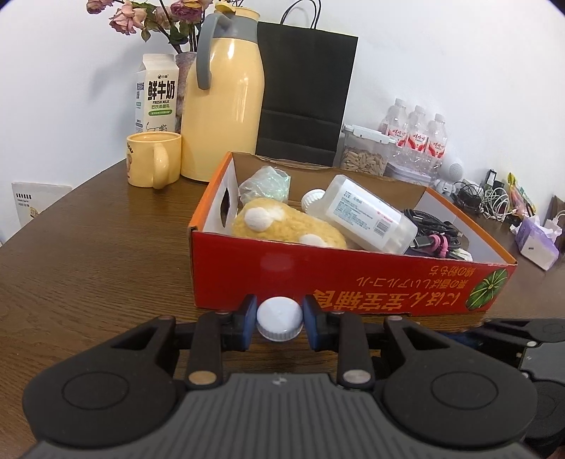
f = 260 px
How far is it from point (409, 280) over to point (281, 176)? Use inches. 8.2 inches.
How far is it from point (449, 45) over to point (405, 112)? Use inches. 10.9 inches.
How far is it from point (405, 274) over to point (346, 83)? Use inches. 17.2 inches.
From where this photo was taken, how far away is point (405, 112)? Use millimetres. 571 millimetres.
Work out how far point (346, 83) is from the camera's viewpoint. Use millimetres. 461 millimetres.
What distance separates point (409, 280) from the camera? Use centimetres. 18.9 centimetres.
